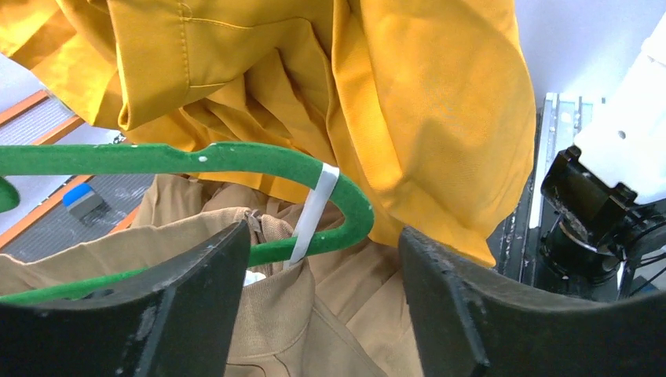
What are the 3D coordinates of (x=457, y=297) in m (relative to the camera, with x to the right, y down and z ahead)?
(0.030, 0.025, 0.079)

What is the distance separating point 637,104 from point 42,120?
2.079ft

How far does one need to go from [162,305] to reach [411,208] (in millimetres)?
185

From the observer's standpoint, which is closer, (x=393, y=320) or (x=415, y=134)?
(x=415, y=134)

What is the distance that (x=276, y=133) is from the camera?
0.41 m

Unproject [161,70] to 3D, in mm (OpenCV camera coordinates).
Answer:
(-102, -75, 206)

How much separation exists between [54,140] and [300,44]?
337mm

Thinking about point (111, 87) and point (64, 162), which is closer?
point (64, 162)

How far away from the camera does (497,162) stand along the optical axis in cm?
21.7

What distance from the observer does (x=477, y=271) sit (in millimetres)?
92

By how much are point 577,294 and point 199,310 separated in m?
0.38

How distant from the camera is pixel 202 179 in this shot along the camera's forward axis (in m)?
0.46

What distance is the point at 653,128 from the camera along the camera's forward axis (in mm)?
204

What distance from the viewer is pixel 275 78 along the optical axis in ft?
1.01

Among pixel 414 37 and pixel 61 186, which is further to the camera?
pixel 61 186

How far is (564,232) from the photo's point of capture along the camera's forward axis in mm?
323

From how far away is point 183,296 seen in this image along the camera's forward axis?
80 mm
